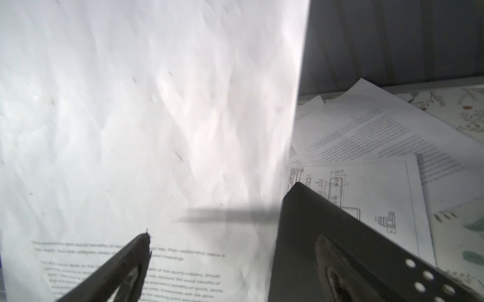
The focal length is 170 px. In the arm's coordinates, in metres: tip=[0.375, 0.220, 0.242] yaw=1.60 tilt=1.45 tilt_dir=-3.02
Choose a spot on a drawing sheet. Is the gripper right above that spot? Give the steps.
Drawing sheet: at (373, 188)
Where the gripper would land: below the image
Offset right in the image ≈ 0.116 m
Offset up in the image ≈ 0.132 m
Image right, in the arm's axes = (cos(yaw), sin(yaw)) = (cos(1.60), sin(1.60)) = (-0.029, 1.000)
Image up, in the arm's axes = (-sin(yaw), cos(yaw)) = (-1.000, -0.029)
Move = offset right × image right + offset up × image up = 0.116 × (-0.029, 1.000) + 0.132 × (-1.000, -0.029) = (-0.135, 0.112) m
Target = tip + move = (0.375, 0.220) + (-0.135, 0.112) = (0.240, 0.332) m
Length of the move = √((-0.135)² + 0.112²) = 0.175 m
Lined up (within 0.02 m)? 0.175 ≥ 0.02, so no
